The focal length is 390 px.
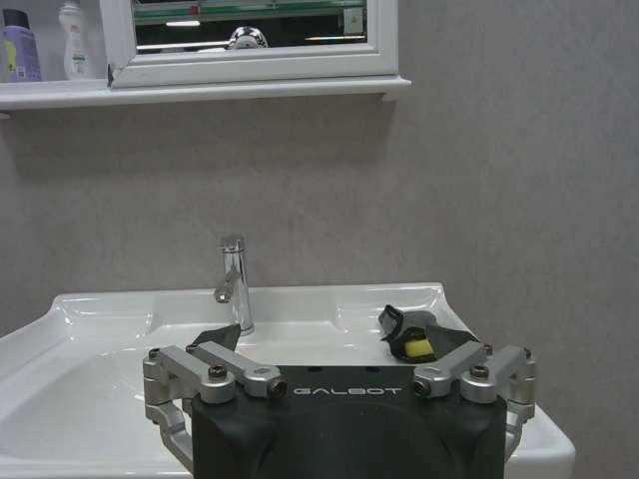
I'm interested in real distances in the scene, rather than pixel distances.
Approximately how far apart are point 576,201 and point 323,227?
504 millimetres

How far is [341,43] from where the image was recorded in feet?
2.189

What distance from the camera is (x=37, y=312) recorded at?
83.9 cm

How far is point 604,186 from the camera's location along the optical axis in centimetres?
76.1

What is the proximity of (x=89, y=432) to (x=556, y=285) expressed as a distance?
35.09 inches

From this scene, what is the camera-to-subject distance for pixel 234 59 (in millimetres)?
625

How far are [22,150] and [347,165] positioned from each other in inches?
25.65

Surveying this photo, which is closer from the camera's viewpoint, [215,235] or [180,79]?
[180,79]

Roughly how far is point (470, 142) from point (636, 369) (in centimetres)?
60.9

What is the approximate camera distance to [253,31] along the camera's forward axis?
0.671 meters

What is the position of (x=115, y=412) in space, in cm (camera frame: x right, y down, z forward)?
(-32.8, 28.1, 63.8)

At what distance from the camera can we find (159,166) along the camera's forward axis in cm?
77.4

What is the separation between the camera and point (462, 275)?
0.804m

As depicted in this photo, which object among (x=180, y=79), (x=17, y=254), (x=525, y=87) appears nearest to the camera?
(x=180, y=79)

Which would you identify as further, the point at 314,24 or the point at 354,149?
the point at 354,149

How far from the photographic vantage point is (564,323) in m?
0.815

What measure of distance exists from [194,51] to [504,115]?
22.73 inches

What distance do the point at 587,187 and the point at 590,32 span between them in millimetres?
284

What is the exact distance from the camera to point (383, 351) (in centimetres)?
65.9

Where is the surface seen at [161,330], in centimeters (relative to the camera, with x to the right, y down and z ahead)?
(-30.5, 17.7, 77.6)

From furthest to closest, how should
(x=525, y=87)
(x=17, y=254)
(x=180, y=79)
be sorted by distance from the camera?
(x=17, y=254)
(x=525, y=87)
(x=180, y=79)

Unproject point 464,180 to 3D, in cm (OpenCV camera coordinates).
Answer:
(29.6, -12.3, 76.7)
